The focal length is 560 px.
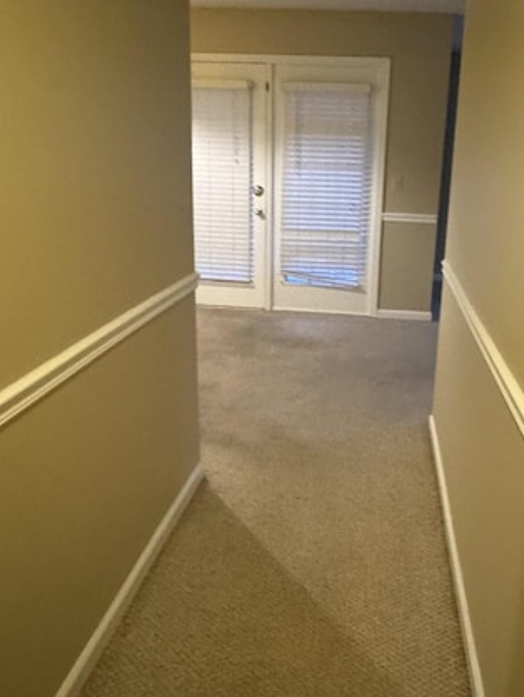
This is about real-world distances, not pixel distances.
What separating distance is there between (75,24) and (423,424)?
2.44 metres

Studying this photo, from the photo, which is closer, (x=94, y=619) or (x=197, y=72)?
(x=94, y=619)

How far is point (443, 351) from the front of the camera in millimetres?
2529

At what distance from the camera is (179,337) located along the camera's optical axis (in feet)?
7.31

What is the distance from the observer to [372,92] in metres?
3.93

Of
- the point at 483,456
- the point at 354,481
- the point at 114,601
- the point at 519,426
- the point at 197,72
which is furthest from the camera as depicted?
the point at 197,72

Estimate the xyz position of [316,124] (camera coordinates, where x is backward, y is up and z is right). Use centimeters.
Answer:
(-413, 176, 44)

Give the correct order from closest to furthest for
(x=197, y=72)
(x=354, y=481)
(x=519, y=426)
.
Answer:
(x=519, y=426) → (x=354, y=481) → (x=197, y=72)

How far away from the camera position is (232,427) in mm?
3035

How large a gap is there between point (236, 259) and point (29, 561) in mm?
3548

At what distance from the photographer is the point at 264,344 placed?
408 cm

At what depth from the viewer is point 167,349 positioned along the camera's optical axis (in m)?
2.12

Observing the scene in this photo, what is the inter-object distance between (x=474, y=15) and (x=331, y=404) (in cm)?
211

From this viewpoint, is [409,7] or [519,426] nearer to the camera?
[519,426]

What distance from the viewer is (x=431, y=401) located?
3220mm

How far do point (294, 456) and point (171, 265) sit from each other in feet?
3.91

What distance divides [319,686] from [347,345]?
102 inches

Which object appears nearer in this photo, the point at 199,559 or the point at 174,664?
the point at 174,664

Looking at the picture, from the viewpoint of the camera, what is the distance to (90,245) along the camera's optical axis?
1.51 metres

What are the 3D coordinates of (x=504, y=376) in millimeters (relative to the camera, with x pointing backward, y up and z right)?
(-1297, -62, 598)

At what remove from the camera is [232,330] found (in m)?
4.34

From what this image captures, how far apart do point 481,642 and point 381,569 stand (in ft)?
1.80

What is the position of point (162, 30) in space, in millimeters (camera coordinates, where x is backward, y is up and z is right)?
(-1756, 1037, -309)
